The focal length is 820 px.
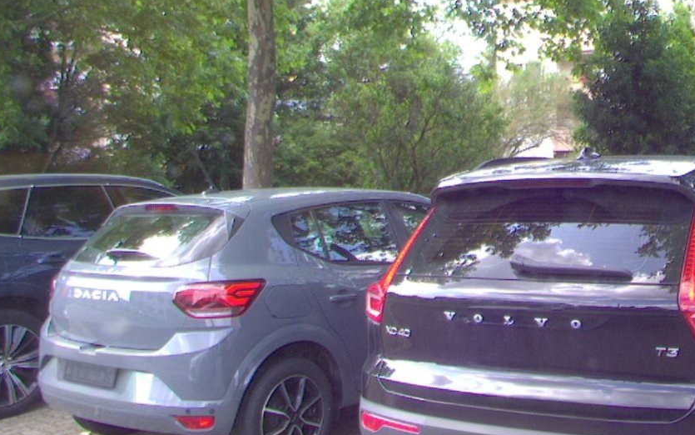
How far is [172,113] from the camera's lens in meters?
29.3

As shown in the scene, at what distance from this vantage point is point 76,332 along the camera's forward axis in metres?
4.90

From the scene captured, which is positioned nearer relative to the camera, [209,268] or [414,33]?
[209,268]

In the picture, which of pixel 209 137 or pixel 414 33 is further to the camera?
pixel 209 137

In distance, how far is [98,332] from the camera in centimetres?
475

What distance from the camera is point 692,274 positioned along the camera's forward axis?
259 cm

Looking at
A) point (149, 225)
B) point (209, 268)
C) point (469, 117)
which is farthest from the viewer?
point (469, 117)

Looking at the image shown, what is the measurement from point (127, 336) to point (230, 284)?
682 millimetres

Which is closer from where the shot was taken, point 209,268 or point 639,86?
point 209,268

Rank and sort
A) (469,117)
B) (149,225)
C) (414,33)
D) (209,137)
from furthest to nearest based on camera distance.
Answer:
(209,137) > (469,117) > (414,33) > (149,225)

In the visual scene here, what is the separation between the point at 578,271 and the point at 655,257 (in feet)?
0.90

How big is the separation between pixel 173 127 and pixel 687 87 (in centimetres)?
2026

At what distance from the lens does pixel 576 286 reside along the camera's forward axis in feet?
8.91

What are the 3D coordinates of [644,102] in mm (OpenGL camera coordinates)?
(5340, 2020, -14092)

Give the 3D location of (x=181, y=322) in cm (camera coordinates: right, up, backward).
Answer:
(-80, -50, -438)

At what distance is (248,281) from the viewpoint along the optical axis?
174 inches

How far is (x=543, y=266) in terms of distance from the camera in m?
2.81

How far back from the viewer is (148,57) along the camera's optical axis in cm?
2829

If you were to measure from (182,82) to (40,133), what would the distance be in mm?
4693

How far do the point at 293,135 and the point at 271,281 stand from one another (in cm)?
3176

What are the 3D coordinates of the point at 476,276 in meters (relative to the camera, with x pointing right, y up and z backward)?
(0.48, -0.21, -3.01)

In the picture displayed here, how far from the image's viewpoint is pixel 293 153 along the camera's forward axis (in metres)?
35.3

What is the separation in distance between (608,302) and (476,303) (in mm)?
508
